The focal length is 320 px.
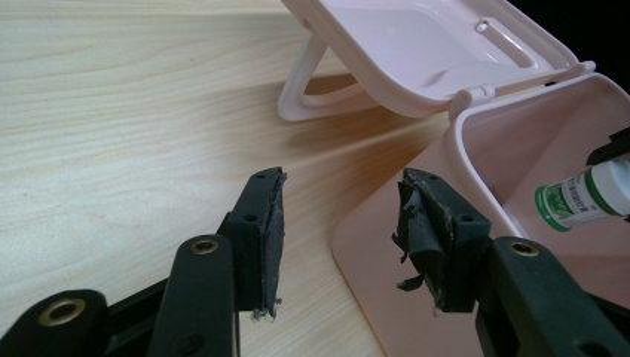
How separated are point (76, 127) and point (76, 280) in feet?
0.30

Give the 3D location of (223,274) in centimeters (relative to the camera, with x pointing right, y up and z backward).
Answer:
(-1.8, -1.9, -6.3)

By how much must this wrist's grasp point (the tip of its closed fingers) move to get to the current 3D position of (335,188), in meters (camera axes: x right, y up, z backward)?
(0.006, 0.000, -0.138)

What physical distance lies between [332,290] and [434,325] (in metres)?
0.07

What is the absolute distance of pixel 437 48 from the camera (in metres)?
0.24

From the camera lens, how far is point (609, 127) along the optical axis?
0.24 meters

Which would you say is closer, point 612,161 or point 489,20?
point 612,161

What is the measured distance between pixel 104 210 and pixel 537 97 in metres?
0.26

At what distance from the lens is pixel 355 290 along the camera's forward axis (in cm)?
20.9

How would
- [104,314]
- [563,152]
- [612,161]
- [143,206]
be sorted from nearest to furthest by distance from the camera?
[104,314] < [143,206] < [612,161] < [563,152]

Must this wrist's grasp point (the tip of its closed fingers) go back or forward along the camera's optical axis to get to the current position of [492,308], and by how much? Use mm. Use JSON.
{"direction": "back", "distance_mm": 43}

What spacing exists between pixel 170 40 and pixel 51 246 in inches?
6.76

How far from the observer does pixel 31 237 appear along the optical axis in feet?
0.53

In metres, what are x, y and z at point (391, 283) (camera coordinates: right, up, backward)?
(0.043, -0.058, -0.180)

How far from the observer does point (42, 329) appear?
52 mm

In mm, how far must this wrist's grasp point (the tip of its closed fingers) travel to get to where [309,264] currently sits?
113

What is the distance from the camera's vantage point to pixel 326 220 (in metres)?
0.23

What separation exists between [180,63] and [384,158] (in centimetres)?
18.5

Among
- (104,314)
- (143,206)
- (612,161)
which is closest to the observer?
(104,314)

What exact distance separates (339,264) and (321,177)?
0.07 metres

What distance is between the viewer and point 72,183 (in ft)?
0.59

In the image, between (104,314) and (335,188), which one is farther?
(335,188)

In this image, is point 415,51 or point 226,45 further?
point 226,45

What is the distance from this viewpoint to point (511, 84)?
196mm

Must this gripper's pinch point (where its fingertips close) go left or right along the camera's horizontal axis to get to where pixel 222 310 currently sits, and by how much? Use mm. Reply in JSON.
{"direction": "left", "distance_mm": 25}

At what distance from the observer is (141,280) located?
0.17 meters

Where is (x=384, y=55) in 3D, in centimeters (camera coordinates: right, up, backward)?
(4.4, 7.8, -20.4)
